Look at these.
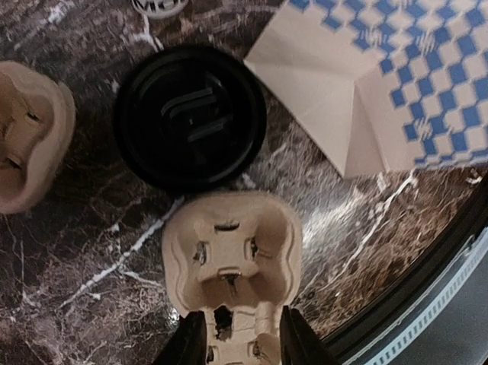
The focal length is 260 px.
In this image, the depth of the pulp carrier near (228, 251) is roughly 23 cm.
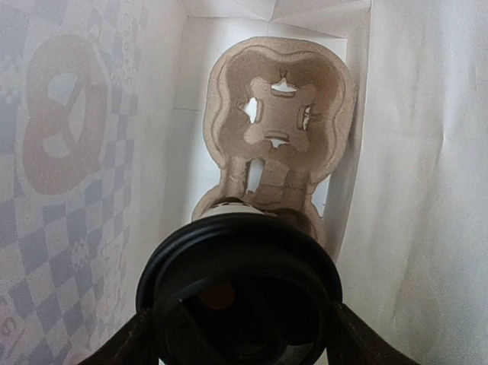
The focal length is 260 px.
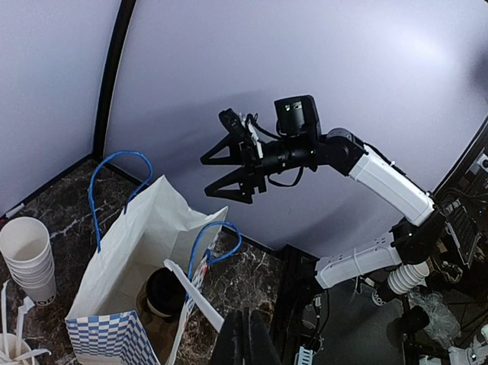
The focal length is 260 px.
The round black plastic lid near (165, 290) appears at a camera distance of 41 cm.
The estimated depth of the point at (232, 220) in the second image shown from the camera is 9 cm.
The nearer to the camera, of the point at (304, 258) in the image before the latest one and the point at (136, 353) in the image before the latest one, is the point at (136, 353) in the image before the latest one.
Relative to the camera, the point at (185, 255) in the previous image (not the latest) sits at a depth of 9 cm.
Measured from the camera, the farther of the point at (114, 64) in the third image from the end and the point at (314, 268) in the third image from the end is the point at (314, 268) in the third image from the end.
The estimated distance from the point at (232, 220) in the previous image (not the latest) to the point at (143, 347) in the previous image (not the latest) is 6 cm.
